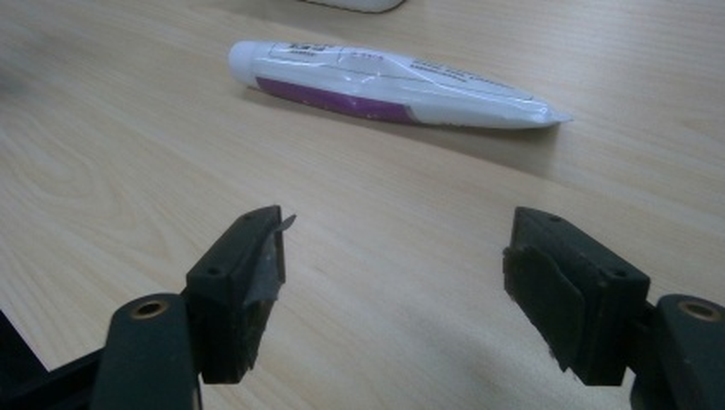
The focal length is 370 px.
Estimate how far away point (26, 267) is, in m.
0.187
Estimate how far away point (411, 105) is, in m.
0.191
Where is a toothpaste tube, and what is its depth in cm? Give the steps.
Pixel: (366, 82)
Endpoints: (393, 120), (405, 57)
Span in the image = sqrt((405 - 393)^2 + (120 - 57)^2) = 64 px
Physical span ≈ 3.4 cm
Distance from the camera = focal length * physical span / span in the image = 370 * 3.4 / 64 = 19.7 cm
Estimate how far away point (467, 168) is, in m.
0.184
